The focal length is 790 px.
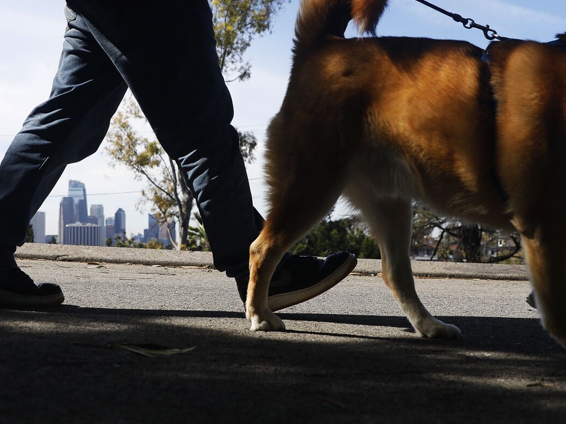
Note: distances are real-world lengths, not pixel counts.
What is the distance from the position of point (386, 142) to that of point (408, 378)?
1049mm

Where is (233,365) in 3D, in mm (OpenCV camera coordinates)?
(-159, 484, 2523)

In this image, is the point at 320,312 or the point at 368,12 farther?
the point at 320,312

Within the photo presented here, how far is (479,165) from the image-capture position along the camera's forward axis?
9.96 ft

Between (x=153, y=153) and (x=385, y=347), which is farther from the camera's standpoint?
(x=153, y=153)

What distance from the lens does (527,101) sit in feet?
9.73

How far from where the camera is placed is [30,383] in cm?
213

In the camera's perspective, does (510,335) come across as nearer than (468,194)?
No

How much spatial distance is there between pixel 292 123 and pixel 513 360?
128 centimetres

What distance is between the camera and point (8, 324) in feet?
9.92

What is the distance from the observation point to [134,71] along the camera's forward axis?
3.29 m

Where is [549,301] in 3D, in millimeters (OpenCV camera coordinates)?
(998, 334, 2984)

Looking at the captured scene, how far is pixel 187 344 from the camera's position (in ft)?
9.39

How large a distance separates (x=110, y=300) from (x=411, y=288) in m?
1.66

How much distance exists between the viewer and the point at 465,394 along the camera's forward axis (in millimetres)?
2305

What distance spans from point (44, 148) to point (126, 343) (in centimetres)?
115

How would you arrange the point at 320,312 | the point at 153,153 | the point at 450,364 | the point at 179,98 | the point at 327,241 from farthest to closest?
the point at 153,153 → the point at 327,241 → the point at 320,312 → the point at 179,98 → the point at 450,364

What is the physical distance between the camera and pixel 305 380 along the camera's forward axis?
7.75 feet

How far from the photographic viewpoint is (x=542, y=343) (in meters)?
3.45

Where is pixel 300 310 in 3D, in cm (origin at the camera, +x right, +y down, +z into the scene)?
(9, 52, 418)

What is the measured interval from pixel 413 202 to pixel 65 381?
1.84 metres

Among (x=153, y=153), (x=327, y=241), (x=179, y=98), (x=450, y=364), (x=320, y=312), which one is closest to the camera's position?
(x=450, y=364)

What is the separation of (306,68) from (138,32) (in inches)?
28.7
